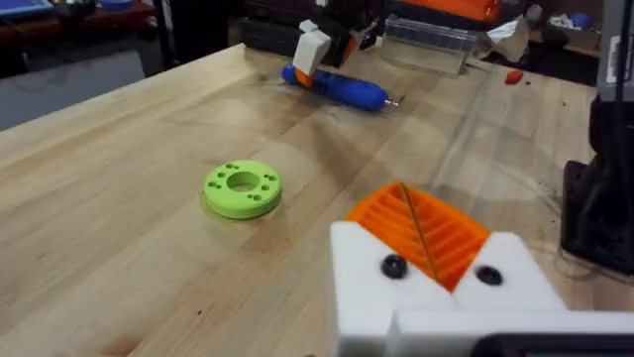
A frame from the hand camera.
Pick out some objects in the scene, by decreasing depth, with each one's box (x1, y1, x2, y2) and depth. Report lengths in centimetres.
small red plastic piece: [504, 69, 524, 85], 78.4 cm
clear plastic container: [384, 14, 487, 54], 78.1 cm
blue electric screwdriver: [281, 64, 398, 111], 60.9 cm
green round disc: [204, 161, 281, 219], 43.6 cm

